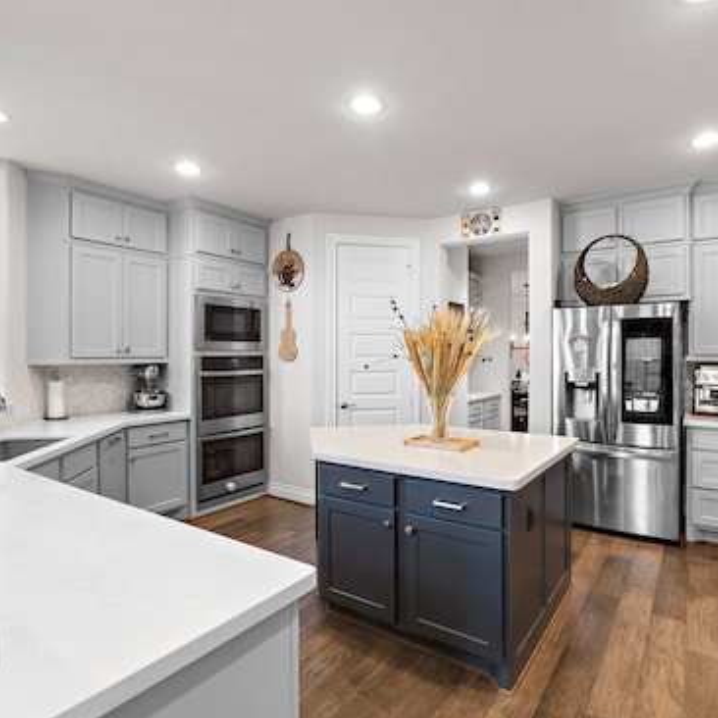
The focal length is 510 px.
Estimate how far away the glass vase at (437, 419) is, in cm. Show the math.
Edge pixels: (439, 395), (440, 443)
True span ≈ 23.6 cm
Span in the image = √((440 − 439)² + (443 − 395)²) = 48 px
Distance from the camera = focal length × true span / span in the image = 510 × 23.6 / 48 = 250.8 cm
